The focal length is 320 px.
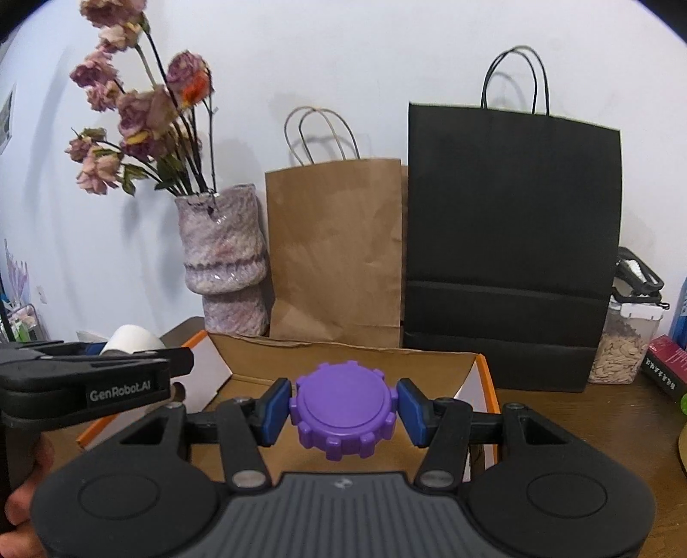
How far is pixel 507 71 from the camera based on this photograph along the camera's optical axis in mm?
301

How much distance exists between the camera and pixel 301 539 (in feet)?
0.13

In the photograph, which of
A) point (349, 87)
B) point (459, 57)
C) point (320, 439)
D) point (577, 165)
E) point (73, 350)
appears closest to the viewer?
point (320, 439)

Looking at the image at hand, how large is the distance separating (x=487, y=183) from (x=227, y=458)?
12.99 inches

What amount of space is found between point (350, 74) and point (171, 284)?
1.798 feet

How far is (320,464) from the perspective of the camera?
27.2cm

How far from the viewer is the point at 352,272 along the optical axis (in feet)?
1.34

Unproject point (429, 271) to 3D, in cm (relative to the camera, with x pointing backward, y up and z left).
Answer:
(-34.2, 4.3, -9.3)

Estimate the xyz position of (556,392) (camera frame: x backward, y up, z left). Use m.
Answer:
(-0.333, -0.104, -0.270)

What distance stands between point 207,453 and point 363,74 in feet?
1.68

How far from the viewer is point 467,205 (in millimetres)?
305

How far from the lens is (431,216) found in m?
0.32

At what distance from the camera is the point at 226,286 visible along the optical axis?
42.6cm

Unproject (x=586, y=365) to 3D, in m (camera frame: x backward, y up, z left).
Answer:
(-0.308, -0.068, -0.300)

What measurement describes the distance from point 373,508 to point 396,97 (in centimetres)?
46.1

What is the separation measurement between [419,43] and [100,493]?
0.52 m

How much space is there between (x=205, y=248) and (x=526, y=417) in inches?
16.69

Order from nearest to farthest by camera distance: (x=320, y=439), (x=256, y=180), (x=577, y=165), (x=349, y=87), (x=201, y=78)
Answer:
1. (x=320, y=439)
2. (x=201, y=78)
3. (x=577, y=165)
4. (x=349, y=87)
5. (x=256, y=180)

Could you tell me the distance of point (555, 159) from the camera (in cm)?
25.1

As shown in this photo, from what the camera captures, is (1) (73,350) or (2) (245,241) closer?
(1) (73,350)

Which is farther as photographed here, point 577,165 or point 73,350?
point 577,165

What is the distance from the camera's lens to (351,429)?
0.11 metres

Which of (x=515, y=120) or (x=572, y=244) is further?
(x=572, y=244)
